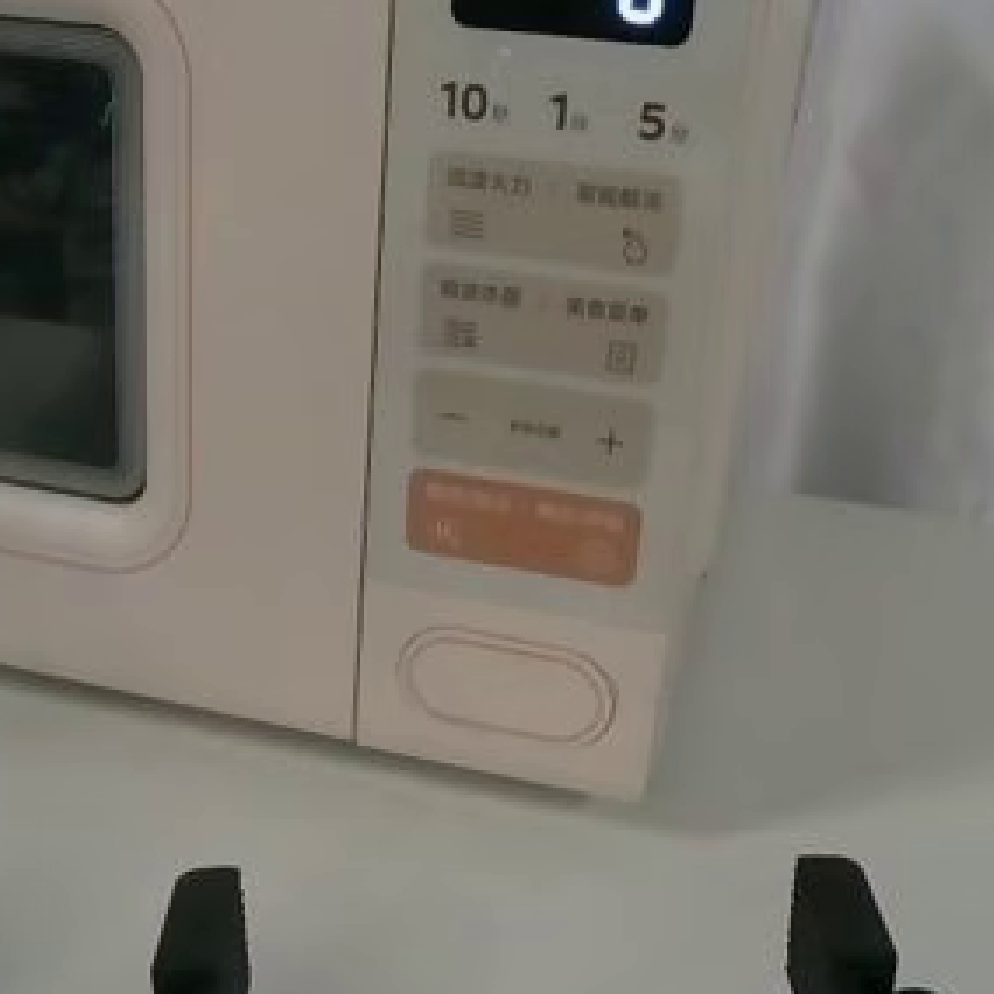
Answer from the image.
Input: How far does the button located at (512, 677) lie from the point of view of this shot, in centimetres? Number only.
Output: 36.4
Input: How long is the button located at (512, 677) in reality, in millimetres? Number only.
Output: 58
